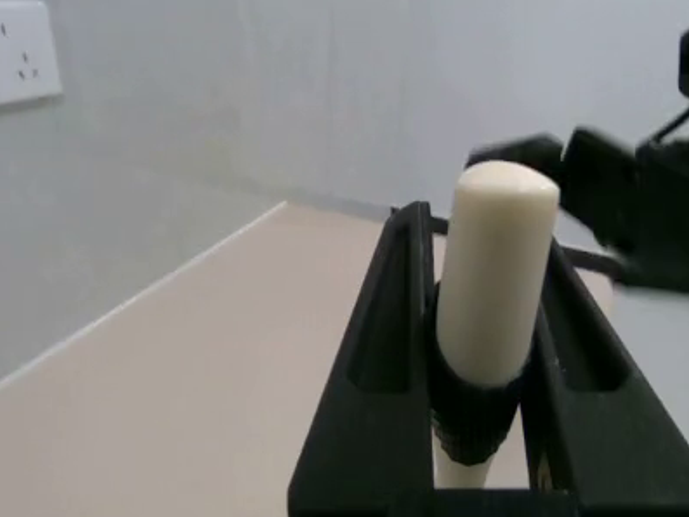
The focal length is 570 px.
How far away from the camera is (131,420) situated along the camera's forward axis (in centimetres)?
52.2

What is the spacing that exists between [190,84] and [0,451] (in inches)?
16.83

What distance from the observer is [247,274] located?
767 mm

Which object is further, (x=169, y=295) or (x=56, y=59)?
(x=169, y=295)

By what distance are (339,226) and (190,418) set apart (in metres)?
0.47

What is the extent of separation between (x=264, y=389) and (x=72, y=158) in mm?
285

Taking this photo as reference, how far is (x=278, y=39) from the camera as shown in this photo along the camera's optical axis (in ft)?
2.75

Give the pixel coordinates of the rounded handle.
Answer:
(492, 278)

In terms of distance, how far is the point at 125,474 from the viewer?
1.533 feet

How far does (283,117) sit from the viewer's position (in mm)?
907

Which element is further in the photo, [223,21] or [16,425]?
[223,21]

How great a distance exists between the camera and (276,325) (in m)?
0.67

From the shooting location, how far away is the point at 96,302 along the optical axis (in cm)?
64.4

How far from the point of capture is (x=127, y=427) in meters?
0.51

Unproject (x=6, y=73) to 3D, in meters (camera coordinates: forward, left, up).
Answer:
(0.492, 0.269, 0.149)

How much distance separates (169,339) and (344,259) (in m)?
0.28

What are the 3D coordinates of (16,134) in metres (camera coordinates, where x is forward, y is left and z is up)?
(0.514, 0.273, 0.104)
